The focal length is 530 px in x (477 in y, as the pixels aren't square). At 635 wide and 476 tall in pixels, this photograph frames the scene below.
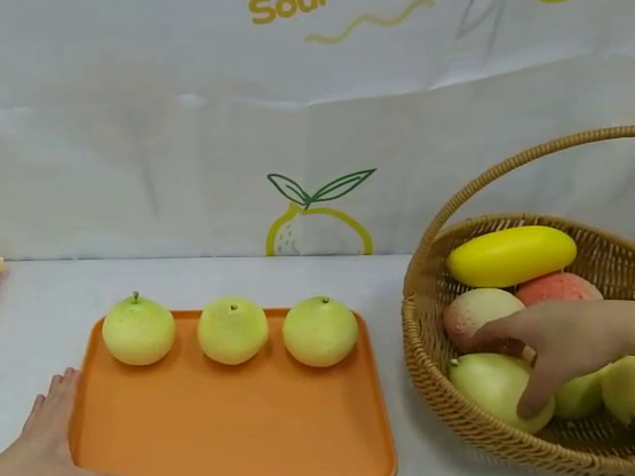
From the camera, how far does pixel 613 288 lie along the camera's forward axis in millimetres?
586

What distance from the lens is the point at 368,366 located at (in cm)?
55.7

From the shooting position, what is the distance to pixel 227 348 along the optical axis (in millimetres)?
515

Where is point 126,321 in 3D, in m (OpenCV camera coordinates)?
(-0.185, 0.090, 0.497)

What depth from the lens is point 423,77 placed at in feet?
1.67

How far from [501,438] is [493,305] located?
0.17 metres

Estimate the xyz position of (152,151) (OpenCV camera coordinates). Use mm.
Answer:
(-175, -102, 550)

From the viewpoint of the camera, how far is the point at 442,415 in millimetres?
442

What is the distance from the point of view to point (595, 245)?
0.58m

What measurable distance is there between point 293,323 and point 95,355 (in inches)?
8.55

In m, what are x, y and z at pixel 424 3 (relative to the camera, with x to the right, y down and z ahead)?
(0.084, -0.210, 0.459)

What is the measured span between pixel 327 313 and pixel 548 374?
189 mm

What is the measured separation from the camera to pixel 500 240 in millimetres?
563

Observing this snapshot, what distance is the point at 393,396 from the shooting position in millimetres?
538

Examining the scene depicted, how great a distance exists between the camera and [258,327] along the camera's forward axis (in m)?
0.52

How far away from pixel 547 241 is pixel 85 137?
47.4 centimetres

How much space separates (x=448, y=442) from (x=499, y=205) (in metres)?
0.32

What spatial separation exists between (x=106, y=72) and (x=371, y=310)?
384mm
